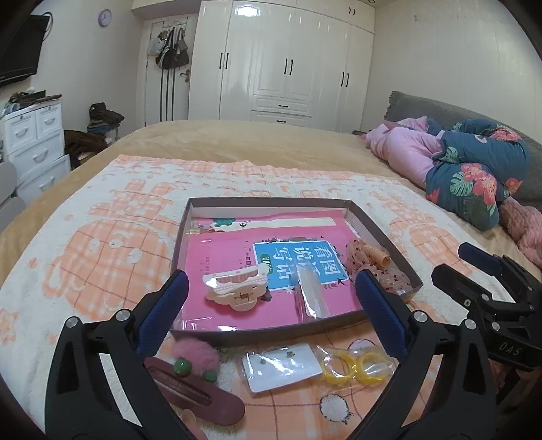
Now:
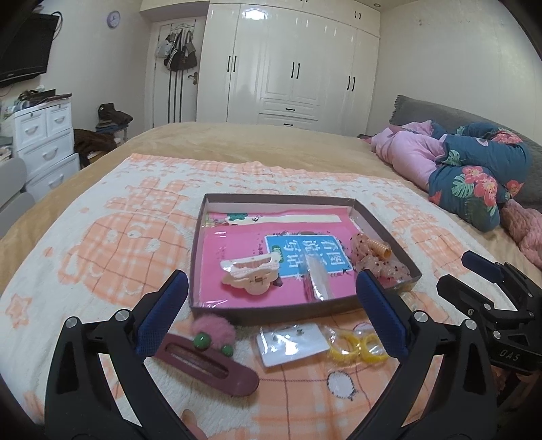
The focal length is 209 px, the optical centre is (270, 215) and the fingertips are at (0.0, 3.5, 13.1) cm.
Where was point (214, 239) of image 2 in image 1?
[199, 248]
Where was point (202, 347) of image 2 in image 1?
[183, 373]
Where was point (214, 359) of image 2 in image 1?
[196, 386]
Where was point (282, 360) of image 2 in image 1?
[271, 385]
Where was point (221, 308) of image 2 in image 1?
[203, 328]
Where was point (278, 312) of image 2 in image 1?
[267, 332]
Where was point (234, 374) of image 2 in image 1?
[218, 402]
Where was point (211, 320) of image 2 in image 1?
[192, 344]
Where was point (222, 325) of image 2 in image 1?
[203, 350]
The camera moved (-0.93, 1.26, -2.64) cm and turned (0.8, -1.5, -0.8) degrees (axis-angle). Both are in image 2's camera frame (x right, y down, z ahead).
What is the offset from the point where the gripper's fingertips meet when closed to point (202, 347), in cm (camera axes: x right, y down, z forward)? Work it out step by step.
In image 1: (183, 373)
Lens distortion: too large to triangulate
Depth ≈ 14.3 cm
Right of the camera ≈ -5.7 cm
Down from the camera ≈ 11.1 cm
From the fingertips = (right, down, depth) - fingertips = (-5.7, 11.1, 14.3) - (0.0, 3.5, 13.1) = (-5.7, 7.6, 1.2) cm
Between the fingers? no
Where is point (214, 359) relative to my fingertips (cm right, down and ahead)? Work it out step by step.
In image 1: (196, 386)
Lens distortion: too large to triangulate
Depth ≈ 13.8 cm
Right of the camera ≈ -4.6 cm
Down from the camera ≈ 11.9 cm
From the fingertips = (right, down, depth) - fingertips = (-4.6, 11.9, 13.8) - (0.0, 3.5, 13.1) = (-4.6, 8.4, 0.7) cm
Between the fingers? no
